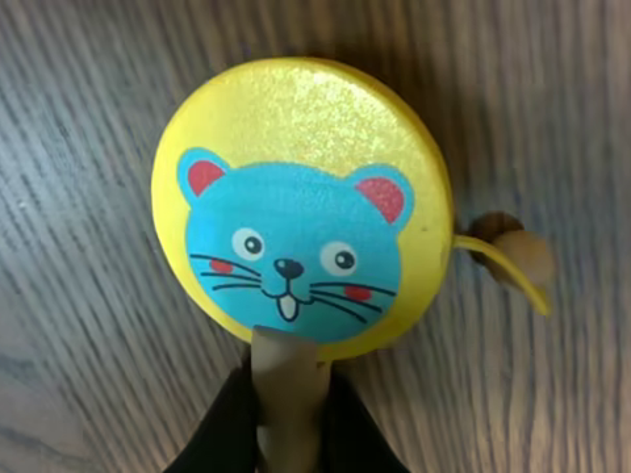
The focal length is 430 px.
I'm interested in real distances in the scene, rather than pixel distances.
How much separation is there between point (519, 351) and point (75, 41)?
0.113m

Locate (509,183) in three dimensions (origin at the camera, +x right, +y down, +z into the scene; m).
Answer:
(0.039, -0.011, 0.087)

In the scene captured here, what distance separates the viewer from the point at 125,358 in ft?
0.318

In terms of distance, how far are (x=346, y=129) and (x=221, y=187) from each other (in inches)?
0.88

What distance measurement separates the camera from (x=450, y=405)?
10.5 cm

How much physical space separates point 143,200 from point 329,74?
0.153ft

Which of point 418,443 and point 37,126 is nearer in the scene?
point 37,126

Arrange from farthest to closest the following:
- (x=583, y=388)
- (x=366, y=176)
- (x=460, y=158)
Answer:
(x=583, y=388), (x=460, y=158), (x=366, y=176)

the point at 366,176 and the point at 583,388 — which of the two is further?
the point at 583,388

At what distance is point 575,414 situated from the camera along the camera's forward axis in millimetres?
108

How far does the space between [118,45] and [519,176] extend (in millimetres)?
80

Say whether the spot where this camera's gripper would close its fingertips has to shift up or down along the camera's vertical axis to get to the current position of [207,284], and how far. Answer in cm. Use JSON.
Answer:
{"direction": "up", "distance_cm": 2.5}

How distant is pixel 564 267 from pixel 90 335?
106 mm

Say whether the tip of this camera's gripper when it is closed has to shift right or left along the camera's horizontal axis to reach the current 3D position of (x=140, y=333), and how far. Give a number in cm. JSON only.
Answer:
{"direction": "left", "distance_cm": 3.4}

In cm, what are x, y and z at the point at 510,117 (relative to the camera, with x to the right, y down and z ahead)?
(3.7, -2.3, 8.3)

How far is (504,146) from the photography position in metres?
0.084

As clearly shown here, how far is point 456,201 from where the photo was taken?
88 mm

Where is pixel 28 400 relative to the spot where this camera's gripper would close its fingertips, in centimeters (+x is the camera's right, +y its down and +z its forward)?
(-6.5, 0.6, 0.5)

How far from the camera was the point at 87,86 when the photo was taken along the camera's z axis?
7.7 centimetres

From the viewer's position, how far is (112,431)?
104 mm

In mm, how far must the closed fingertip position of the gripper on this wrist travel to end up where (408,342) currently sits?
28

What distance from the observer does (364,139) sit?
63 millimetres

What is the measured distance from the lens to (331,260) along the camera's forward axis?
7.0 cm

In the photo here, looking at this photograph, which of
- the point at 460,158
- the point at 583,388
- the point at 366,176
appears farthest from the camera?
the point at 583,388

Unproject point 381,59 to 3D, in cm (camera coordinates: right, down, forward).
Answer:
(1.2, -3.2, 7.8)

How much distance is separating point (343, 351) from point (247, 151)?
0.039 m

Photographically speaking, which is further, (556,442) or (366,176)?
(556,442)
